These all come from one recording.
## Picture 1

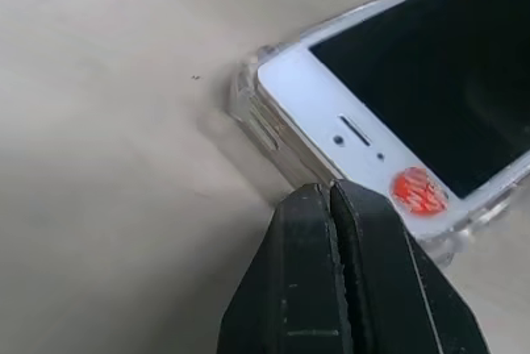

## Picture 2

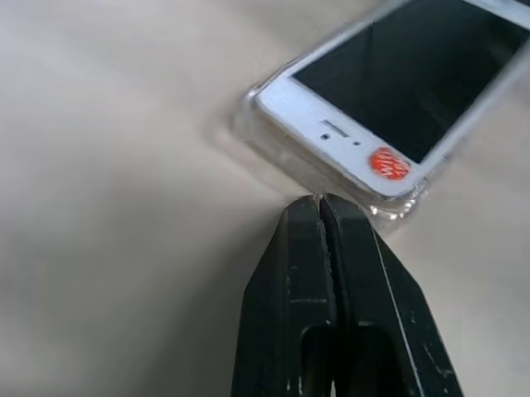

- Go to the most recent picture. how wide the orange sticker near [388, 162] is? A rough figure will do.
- 0.01 m
